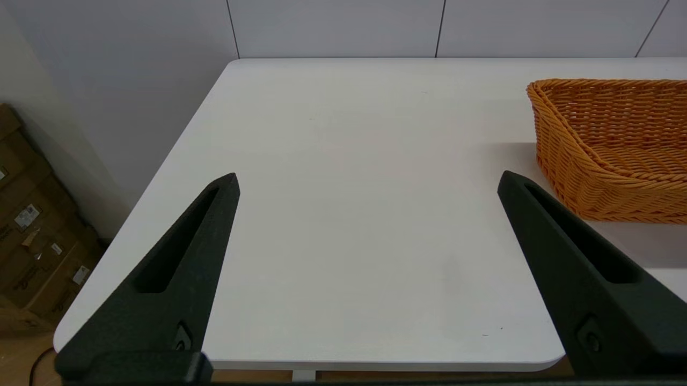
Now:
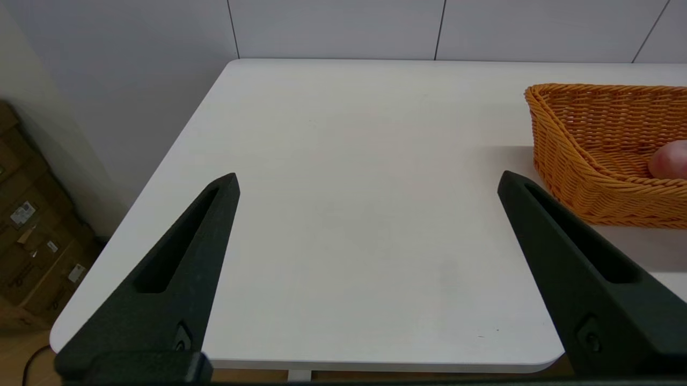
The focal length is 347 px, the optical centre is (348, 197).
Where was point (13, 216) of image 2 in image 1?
[17, 219]
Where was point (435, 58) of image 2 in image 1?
[436, 55]
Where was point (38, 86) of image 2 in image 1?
[40, 88]
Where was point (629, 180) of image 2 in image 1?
[633, 175]
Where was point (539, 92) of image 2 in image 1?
[541, 88]
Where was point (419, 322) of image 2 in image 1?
[422, 321]
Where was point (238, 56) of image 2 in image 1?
[238, 55]
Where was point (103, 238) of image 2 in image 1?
[106, 239]
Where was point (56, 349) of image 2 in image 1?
[57, 350]
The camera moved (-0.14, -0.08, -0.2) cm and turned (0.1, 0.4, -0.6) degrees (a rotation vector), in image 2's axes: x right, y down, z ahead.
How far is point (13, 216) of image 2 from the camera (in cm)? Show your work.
In image 1: (17, 219)
Lens distortion: small
Without the rotation = (17, 219) rotated by (-0.1, -0.4, 0.6) degrees = (12, 216)
Shift in x = 12 - 13 = -1 px, too small to triangulate
Depth ~ 85.7 cm
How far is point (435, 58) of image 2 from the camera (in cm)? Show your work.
In image 1: (436, 55)
Lens distortion: small
Without the rotation = (436, 55) rotated by (-0.1, -0.4, 0.6) degrees = (435, 57)
Shift in y = 57 - 58 = -1 px, too small to triangulate
Depth ~ 70.5 cm
